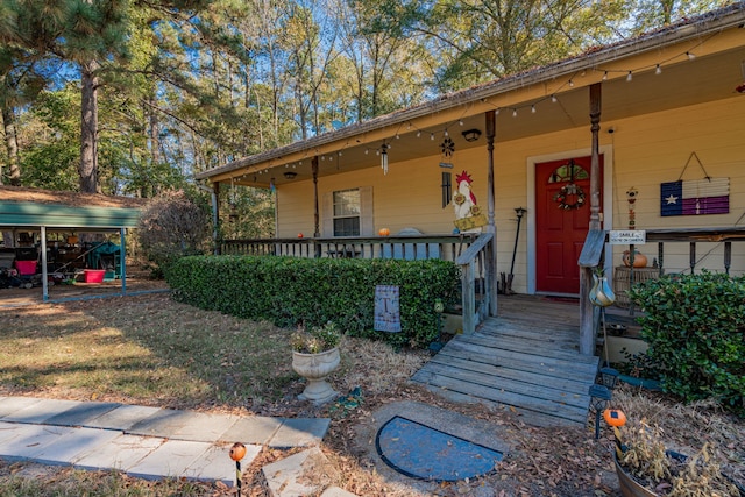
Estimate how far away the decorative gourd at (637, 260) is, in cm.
473.4
